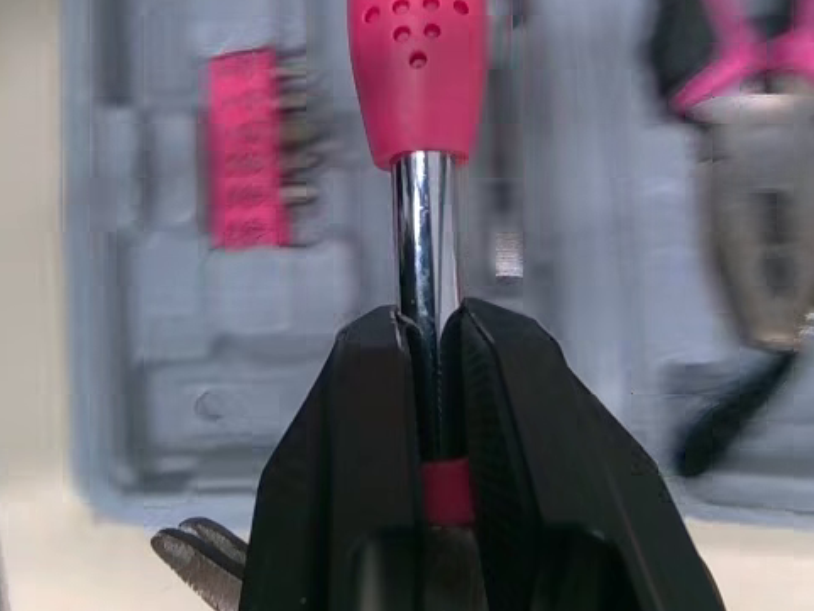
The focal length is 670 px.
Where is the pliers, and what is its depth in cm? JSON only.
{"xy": [764, 99], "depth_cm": 15.1}
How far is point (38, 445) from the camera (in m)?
0.186
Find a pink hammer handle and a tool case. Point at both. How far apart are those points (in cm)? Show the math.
Pink hammer handle: at (418, 26), depth ≈ 10.1 cm
Tool case: at (203, 334), depth ≈ 17.0 cm
Gap across the image ≈ 7.4 cm
Depth gap = 17.0 - 10.1 = 6.9 cm
Distance = √(gap across the image² + depth gap²) = √(7.4² + 6.9²) = 10.1 cm
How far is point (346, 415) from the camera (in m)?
0.068
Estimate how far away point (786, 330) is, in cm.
15.1
